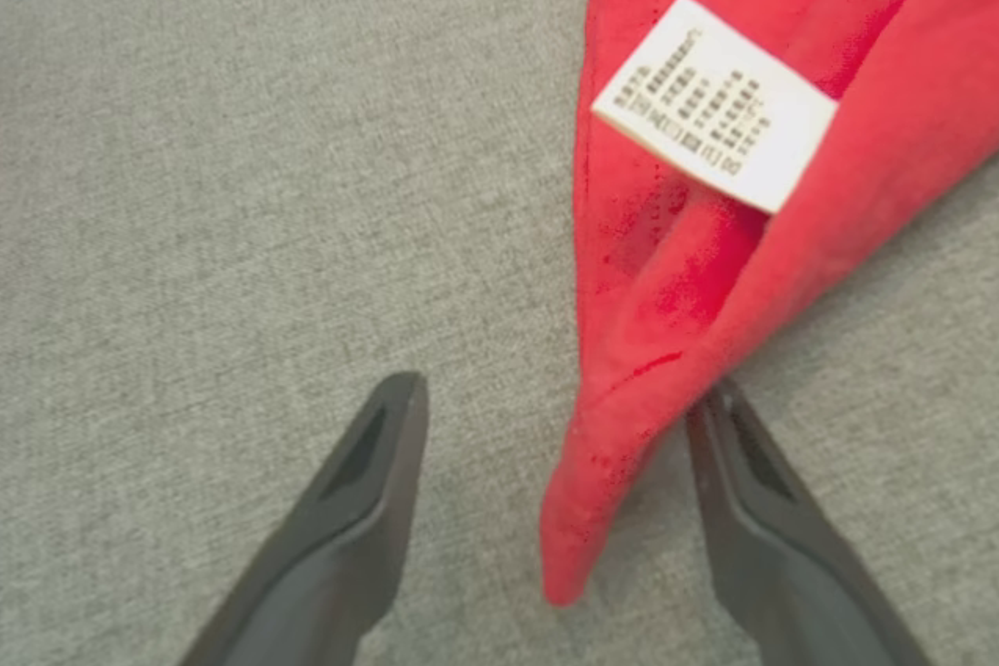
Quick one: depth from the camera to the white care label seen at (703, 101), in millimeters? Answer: 110mm from the camera.
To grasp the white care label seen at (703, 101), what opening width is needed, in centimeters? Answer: Best guess: 3.0cm.
